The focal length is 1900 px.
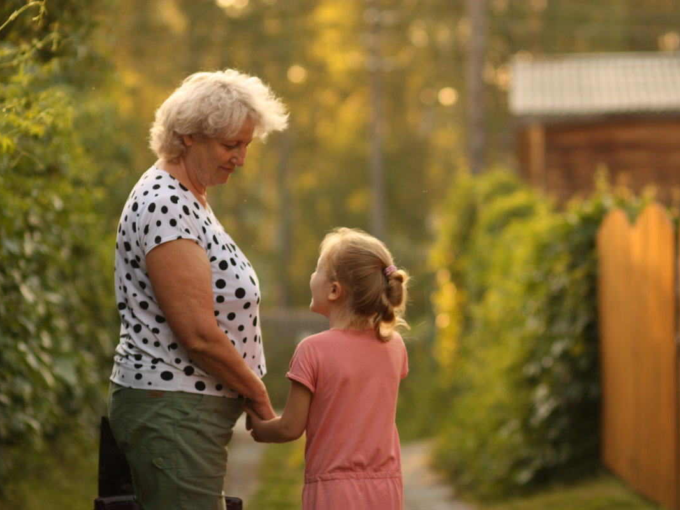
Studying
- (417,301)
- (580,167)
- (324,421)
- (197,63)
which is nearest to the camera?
(324,421)

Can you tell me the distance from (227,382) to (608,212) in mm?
7563

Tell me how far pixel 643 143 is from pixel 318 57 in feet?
134

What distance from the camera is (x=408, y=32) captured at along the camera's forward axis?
7696cm

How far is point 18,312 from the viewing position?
8231 mm

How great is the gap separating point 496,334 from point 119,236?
430 inches

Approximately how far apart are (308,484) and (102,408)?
659 centimetres

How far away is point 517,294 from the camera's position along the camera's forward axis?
569 inches

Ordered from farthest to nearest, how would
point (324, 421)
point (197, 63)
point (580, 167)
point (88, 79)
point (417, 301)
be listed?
point (197, 63) > point (417, 301) > point (580, 167) > point (88, 79) > point (324, 421)

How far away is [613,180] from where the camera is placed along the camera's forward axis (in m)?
34.5

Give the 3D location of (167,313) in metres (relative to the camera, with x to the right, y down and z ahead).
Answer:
(-0.47, 0.16, 5.21)

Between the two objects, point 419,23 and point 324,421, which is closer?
point 324,421

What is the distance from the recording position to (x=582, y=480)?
12482mm

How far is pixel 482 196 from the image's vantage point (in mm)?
22468

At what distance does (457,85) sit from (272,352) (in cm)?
3387

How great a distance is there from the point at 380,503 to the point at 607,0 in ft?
233

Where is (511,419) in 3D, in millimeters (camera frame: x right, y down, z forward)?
(1247, 1198, 13800)

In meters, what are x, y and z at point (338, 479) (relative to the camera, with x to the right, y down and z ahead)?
(0.00, 0.67, 5.64)

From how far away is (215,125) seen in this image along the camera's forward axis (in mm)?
5478

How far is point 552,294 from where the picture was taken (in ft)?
42.4

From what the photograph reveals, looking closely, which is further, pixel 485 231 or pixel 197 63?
pixel 197 63

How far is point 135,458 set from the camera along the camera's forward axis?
209 inches

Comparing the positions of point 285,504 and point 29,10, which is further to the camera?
point 285,504
